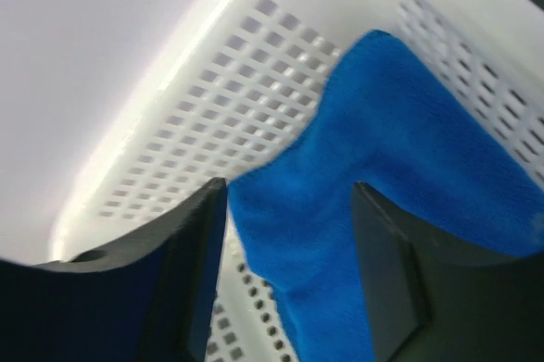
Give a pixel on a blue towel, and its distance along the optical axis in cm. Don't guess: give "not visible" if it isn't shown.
column 418, row 155, 15.4 cm
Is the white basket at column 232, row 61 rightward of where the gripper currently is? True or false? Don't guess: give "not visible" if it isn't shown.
False.
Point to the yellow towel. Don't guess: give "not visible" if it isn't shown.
not visible
